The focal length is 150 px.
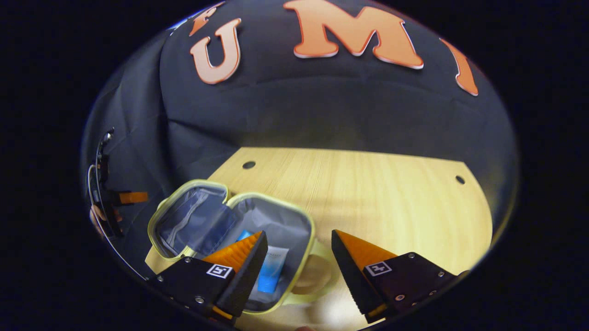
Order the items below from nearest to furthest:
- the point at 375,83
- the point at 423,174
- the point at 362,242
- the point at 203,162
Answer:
the point at 362,242 < the point at 375,83 < the point at 423,174 < the point at 203,162

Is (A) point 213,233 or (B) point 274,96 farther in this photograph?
(B) point 274,96

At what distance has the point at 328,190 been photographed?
0.422 m

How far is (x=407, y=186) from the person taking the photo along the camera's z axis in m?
0.370

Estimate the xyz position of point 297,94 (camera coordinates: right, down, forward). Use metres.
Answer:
(0.005, -0.259, 0.398)

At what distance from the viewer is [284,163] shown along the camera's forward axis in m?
0.551

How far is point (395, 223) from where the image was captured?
0.290m

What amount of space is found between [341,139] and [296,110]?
19.6 centimetres

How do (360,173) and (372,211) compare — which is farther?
(360,173)

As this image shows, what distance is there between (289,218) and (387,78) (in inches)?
19.34

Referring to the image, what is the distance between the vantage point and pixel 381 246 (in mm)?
253

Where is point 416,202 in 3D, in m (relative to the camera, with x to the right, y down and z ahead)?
(0.351, 0.111, 0.316)

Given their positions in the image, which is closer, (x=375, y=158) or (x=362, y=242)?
(x=362, y=242)

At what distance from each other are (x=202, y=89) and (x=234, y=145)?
351mm

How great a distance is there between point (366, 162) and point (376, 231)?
29.1 centimetres

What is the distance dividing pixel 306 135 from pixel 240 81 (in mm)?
328

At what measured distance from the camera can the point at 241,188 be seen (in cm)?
47.6

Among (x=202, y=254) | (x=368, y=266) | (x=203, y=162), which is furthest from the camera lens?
(x=203, y=162)

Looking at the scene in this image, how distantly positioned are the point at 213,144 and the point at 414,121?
2.894 ft

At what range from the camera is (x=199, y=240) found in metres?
0.238

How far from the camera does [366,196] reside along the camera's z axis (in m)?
0.381

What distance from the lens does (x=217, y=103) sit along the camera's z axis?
1.552ft

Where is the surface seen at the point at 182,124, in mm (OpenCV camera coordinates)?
(-611, -274, 583)
